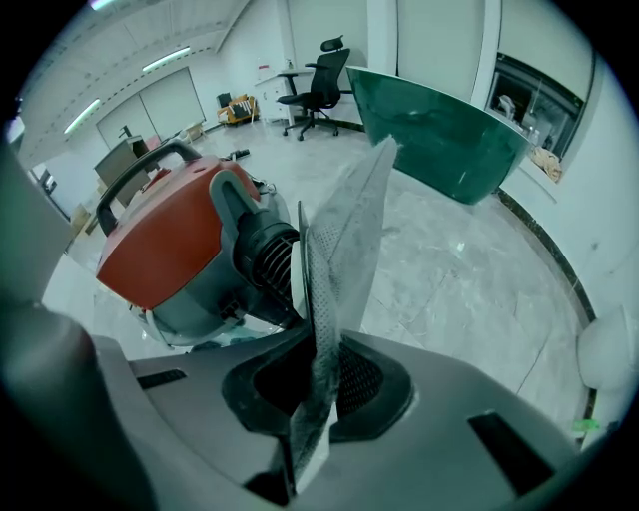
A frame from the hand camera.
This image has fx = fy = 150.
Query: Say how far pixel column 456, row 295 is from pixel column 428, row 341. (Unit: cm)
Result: 21.3 centimetres.
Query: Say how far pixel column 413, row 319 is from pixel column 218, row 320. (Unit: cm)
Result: 50.7 centimetres.
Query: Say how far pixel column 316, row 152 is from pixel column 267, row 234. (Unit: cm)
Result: 133.1 centimetres.
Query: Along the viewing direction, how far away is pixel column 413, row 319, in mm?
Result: 411 millimetres.
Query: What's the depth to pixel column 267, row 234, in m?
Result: 0.109 metres.
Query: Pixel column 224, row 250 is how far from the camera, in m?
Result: 0.118 metres.
